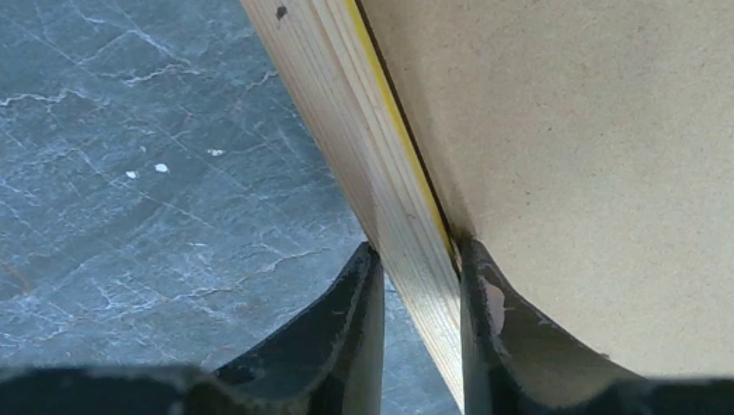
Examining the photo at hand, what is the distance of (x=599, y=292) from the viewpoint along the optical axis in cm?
17.6

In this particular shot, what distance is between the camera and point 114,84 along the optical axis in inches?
5.12

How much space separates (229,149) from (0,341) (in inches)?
4.09

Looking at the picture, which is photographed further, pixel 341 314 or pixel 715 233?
pixel 715 233

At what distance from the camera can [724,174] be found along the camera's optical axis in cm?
14.7

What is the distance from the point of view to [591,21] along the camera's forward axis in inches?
4.68

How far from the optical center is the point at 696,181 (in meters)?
0.148

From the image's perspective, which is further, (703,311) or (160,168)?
(703,311)

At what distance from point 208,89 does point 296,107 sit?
21mm

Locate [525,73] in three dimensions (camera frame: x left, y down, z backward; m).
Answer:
(-0.034, -0.029, -0.127)

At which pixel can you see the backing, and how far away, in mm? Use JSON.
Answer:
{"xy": [695, 77], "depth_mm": 128}

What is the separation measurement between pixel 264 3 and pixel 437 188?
63 mm

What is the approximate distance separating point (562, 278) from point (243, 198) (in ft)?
0.299

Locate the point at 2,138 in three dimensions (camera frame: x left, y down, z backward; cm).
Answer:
(7.9, -1.5, -13.9)

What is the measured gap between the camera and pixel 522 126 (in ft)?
0.447

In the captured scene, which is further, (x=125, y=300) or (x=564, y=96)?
(x=125, y=300)

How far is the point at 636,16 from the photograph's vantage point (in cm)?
11.8

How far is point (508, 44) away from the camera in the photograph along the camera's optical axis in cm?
12.2
